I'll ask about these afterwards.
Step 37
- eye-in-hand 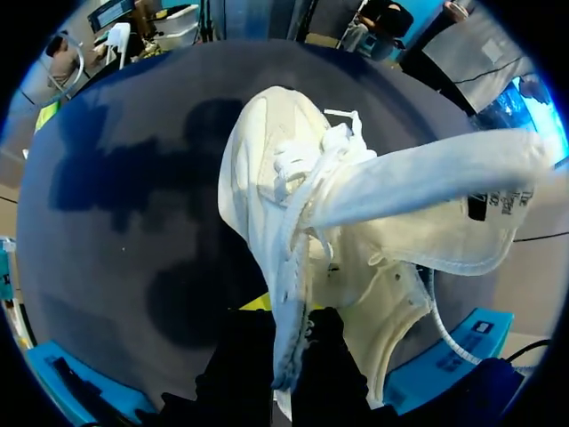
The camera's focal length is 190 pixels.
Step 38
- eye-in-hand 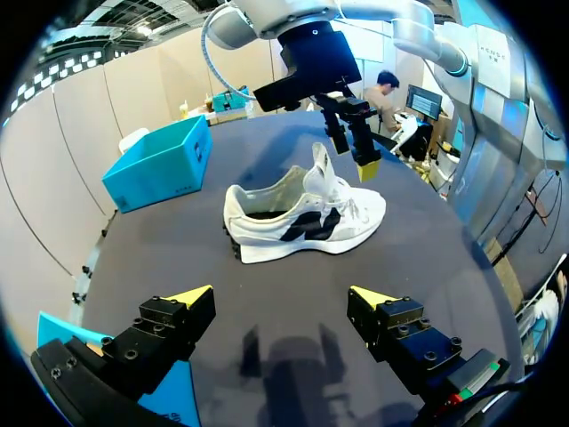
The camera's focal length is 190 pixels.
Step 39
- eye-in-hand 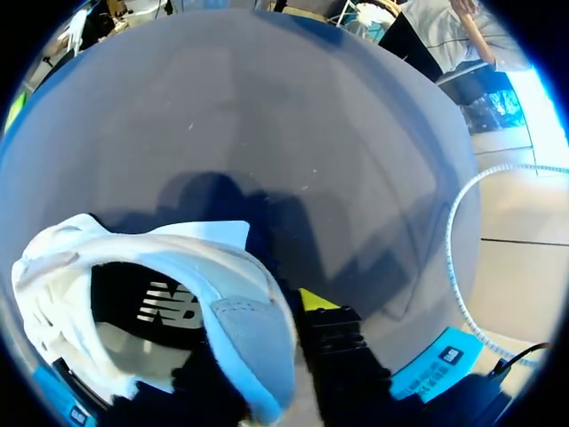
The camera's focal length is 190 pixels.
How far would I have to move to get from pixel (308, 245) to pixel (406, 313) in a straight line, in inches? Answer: Approximately 8.2 inches.
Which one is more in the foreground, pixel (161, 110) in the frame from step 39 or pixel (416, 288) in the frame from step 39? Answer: Pixel (161, 110) in the frame from step 39.
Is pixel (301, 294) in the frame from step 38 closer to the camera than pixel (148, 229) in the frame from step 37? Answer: No.
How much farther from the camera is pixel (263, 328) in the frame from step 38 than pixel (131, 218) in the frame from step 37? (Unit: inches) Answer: 2.0 inches.
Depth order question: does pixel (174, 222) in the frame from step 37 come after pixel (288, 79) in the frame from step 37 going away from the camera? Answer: No.
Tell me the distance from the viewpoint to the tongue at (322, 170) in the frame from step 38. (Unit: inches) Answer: Approximately 9.3 inches.
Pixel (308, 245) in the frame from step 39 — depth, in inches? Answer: Approximately 6.4 inches.
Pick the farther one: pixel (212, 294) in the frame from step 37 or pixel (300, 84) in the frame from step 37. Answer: Pixel (300, 84) in the frame from step 37.
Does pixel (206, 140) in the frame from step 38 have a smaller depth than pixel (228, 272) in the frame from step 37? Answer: No.
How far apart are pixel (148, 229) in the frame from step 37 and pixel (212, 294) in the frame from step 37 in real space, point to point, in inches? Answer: Approximately 4.3 inches.
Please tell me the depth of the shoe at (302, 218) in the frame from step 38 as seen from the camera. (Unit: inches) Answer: Approximately 10.4 inches.
